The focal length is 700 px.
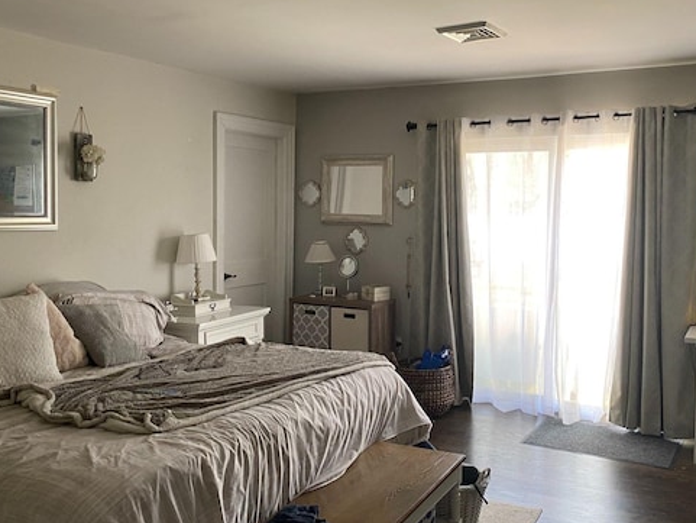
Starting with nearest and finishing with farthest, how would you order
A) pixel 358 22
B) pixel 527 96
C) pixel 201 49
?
pixel 358 22, pixel 201 49, pixel 527 96

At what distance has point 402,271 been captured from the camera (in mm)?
5600

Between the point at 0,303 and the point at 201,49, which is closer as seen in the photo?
the point at 0,303

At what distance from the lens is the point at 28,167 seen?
12.9 ft

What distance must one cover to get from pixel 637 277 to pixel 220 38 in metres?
3.02

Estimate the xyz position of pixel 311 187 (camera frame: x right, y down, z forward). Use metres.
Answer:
(-0.30, -0.63, 5.93)

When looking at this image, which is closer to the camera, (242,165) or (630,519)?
(630,519)

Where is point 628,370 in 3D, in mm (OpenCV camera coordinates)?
(1879, 726, 4612)

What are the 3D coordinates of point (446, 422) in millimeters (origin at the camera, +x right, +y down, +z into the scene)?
(693, 1124, 4913)

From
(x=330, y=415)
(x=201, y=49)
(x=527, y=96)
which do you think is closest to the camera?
(x=330, y=415)

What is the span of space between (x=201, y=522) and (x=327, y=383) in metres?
1.02

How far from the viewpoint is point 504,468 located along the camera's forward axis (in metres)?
4.08

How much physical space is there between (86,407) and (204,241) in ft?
7.30

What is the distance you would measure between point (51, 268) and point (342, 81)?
8.25 feet

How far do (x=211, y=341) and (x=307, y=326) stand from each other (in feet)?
3.78

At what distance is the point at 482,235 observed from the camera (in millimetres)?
5227

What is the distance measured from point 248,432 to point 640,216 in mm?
3134

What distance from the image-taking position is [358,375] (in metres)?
3.35

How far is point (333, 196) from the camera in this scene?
230 inches

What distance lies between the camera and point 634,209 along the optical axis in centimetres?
453

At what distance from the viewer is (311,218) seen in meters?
5.97

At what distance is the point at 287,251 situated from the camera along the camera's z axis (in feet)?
19.6
